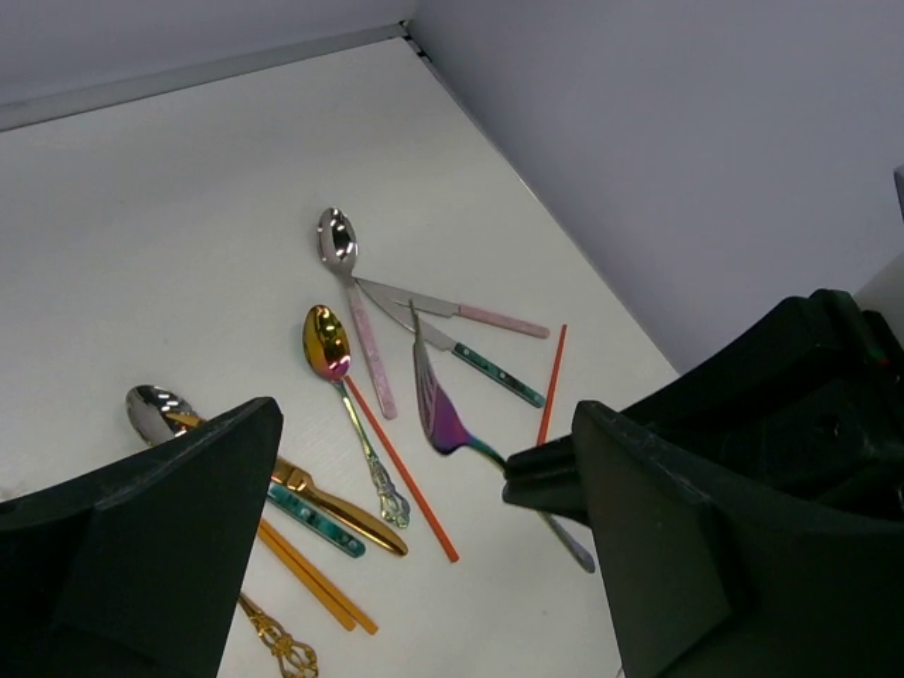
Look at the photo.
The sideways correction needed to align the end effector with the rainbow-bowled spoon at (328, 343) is 10 centimeters to the left.
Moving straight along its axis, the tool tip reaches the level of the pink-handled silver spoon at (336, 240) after 33 centimeters.
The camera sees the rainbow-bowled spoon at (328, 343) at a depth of 47 centimeters.
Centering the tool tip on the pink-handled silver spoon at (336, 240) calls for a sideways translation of 10 centimeters to the left.
